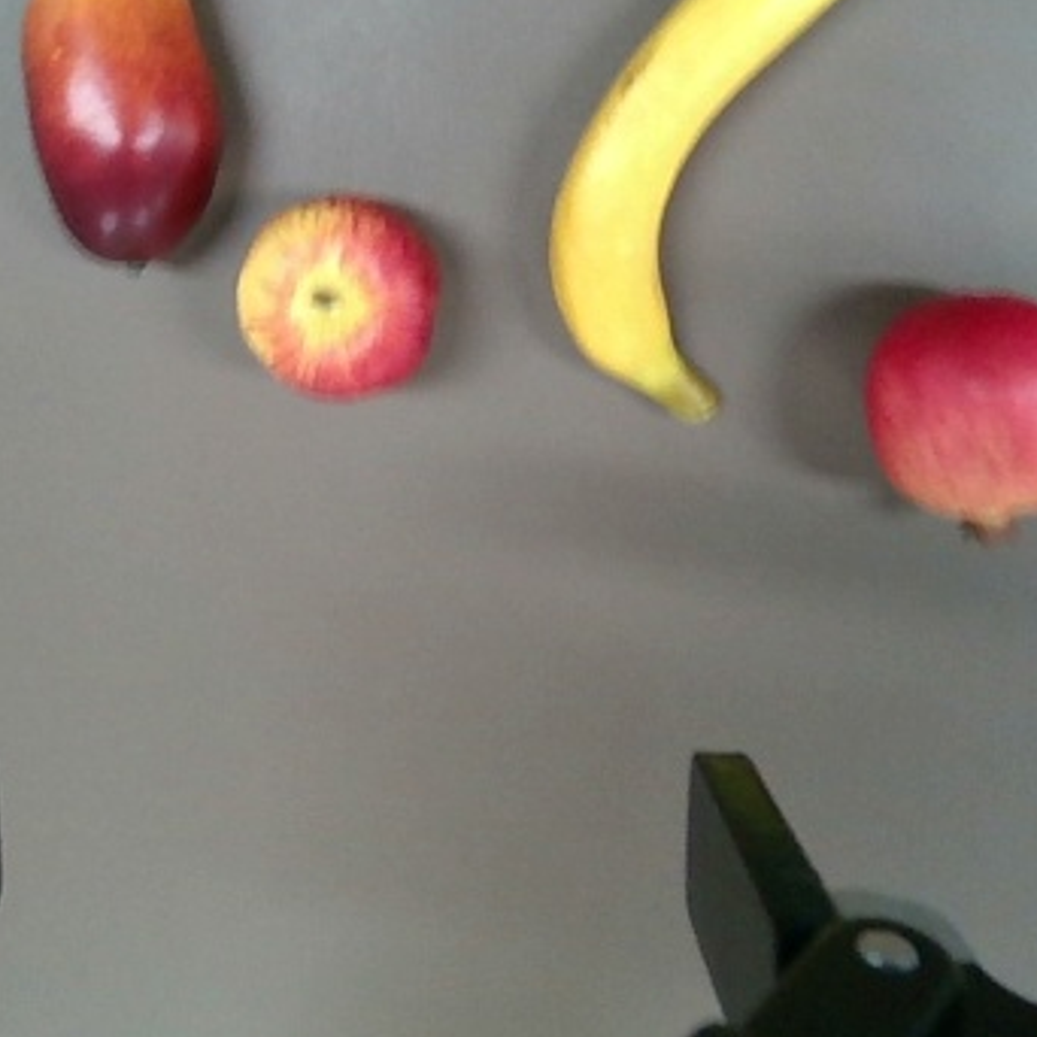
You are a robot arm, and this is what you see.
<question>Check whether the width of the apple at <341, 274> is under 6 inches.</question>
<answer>Yes</answer>
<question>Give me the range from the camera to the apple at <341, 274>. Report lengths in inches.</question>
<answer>15.5</answer>
